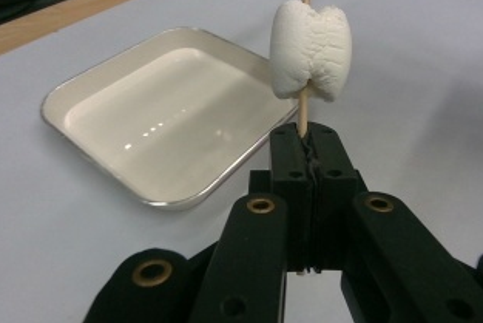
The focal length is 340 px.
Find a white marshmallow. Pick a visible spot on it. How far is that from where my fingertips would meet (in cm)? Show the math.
Where the fingertips would meet: at (297, 163), depth ≈ 11.4 cm
White marshmallow: at (310, 36), depth ≈ 10.7 cm
Ahead = object depth - fingertip depth = 10.7 - 11.4 = -0.7 cm
Right of the fingertips ≈ 0.4 cm
Down from the fingertips ≈ -4.1 cm
Distance = √(ahead² + right² + down²) = √((-0.7)² + 0.4² + (-4.1)²) = 4.2 cm
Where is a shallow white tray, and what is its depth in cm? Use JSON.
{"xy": [168, 113], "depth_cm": 25.6}
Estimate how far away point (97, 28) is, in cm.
33.7
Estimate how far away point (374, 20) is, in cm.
36.2
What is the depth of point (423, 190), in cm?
21.7
